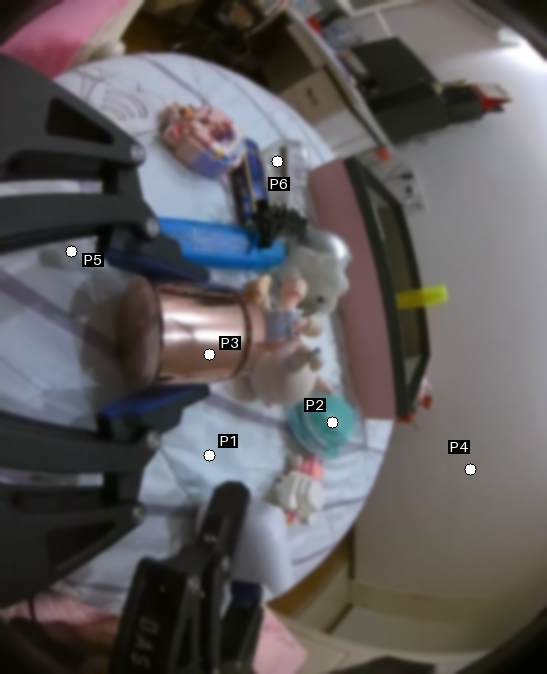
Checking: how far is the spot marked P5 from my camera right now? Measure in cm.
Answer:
8.1 centimeters.
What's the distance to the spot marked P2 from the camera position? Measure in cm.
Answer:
17.3 centimeters.
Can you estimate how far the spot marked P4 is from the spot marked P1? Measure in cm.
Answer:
176.5 centimeters.
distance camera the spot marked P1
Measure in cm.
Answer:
12.5 centimeters.
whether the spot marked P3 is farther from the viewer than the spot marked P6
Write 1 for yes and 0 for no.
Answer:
0
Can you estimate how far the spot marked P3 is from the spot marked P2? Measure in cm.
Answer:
11.7 centimeters.
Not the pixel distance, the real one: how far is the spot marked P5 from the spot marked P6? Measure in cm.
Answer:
16.5 centimeters.
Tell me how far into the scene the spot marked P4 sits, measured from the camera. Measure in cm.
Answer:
106.4 centimeters.
